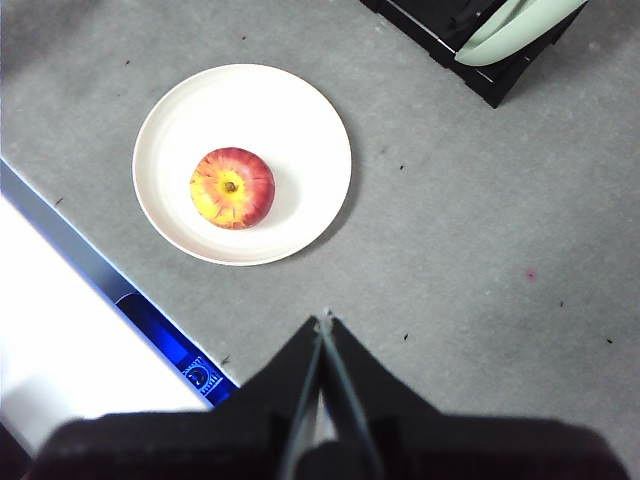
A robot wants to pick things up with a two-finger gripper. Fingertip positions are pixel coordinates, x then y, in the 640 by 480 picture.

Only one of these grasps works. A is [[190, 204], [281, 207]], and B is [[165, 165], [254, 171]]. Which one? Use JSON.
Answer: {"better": "A", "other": "finger_hits_object"}

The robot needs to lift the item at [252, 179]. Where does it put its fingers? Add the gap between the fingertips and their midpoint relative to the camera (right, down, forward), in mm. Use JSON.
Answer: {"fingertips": [[189, 217], [282, 172]], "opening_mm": 90, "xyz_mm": [-81, -39, 397]}

